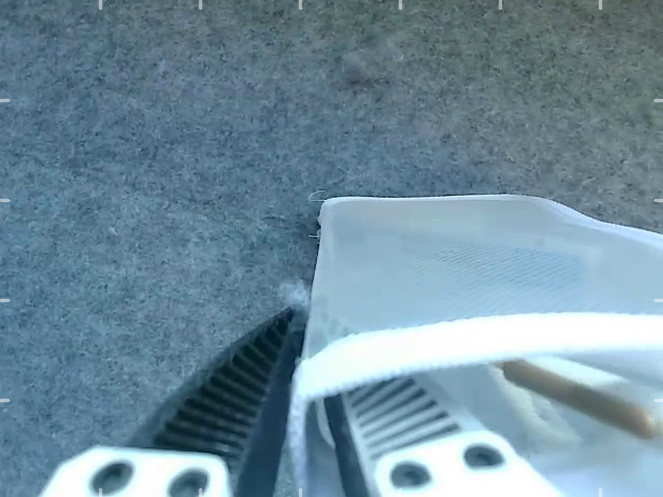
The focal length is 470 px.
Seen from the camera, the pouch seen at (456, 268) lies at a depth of 27.3 centimetres.
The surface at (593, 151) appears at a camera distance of 29.8 centimetres.
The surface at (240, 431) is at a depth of 8.5 centimetres.
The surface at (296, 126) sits 29.4 centimetres from the camera.
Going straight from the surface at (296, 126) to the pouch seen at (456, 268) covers 13.1 centimetres.
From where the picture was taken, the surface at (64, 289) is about 27.4 centimetres away.
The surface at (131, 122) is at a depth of 29.1 centimetres.
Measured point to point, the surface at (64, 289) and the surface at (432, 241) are 21.7 centimetres apart.
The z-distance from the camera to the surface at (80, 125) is 29.0 centimetres.
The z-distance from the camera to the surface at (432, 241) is 27.5 centimetres.
